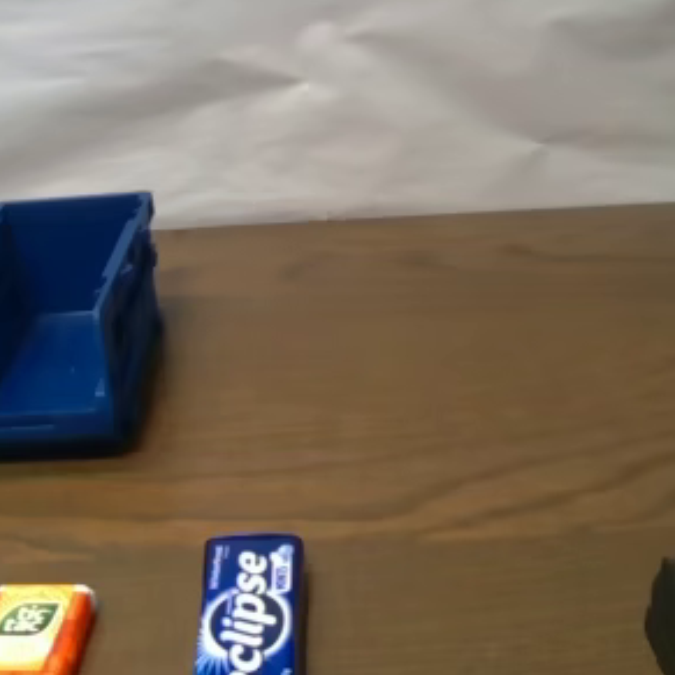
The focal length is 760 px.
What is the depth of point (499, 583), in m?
0.304
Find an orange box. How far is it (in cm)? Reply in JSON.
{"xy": [31, 643], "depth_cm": 26.9}
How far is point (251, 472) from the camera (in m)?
0.368
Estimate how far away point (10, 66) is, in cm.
55.3
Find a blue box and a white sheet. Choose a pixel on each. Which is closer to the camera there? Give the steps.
Blue box: pixel (251, 627), depth ≈ 26.5 cm
White sheet: pixel (448, 35), depth ≈ 55.6 cm
Depths: 26.5 < 55.6
Closer to the camera: blue box
